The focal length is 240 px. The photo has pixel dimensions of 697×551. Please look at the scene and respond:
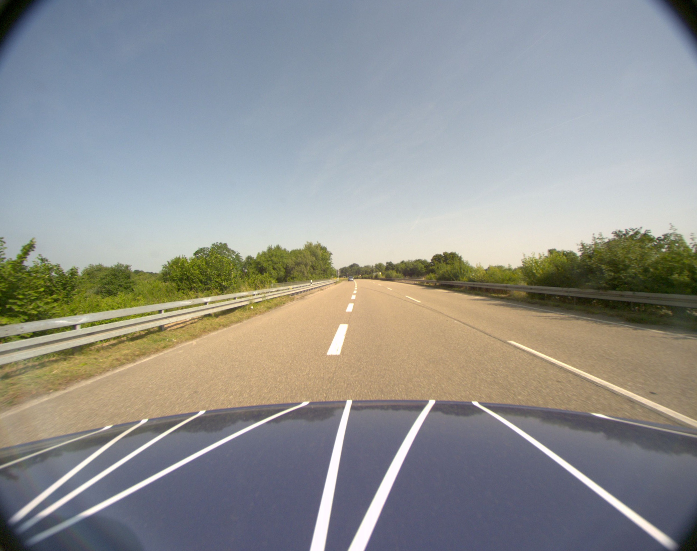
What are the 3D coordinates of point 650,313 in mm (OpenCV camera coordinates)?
(8436, 970, 6861)

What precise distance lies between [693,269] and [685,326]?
1.47 meters

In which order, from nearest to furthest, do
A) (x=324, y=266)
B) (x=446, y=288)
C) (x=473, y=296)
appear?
(x=473, y=296) < (x=446, y=288) < (x=324, y=266)

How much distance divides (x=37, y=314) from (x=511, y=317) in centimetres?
1365

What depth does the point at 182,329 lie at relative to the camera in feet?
27.1

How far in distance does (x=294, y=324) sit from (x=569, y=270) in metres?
11.2

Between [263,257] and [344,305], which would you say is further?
[263,257]

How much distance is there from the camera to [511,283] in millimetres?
14610

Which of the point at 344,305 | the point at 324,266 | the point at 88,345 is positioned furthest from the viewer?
the point at 324,266

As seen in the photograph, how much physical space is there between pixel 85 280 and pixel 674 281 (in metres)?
18.3

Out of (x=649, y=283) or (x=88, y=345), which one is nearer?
(x=88, y=345)

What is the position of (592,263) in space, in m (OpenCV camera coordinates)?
(8.37, -0.51, 8.44)

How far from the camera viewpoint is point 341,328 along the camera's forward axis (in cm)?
786

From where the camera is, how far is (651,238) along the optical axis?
28.0 metres

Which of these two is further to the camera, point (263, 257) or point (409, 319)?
point (263, 257)

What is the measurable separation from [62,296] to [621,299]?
17791 millimetres

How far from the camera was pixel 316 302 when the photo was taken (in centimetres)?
1646

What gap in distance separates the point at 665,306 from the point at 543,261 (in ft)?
16.8

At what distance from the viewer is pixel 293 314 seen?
11.2 metres

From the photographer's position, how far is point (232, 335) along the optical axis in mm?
7390

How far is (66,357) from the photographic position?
14.4ft

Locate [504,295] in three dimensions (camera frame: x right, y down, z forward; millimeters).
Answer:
(9239, 1055, 14637)

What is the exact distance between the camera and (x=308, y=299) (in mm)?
18264
